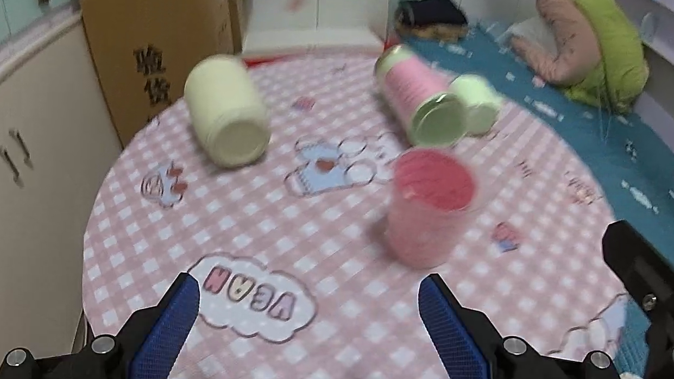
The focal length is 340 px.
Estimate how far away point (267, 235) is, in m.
0.259
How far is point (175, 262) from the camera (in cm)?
24.0
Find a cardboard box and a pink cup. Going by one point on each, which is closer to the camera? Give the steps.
Cardboard box: at (150, 26), depth ≈ 85.6 cm
Pink cup: at (433, 188), depth ≈ 23.5 cm
Compare the depths: 23.5 < 85.6
Closer to the camera: pink cup
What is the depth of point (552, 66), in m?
1.095
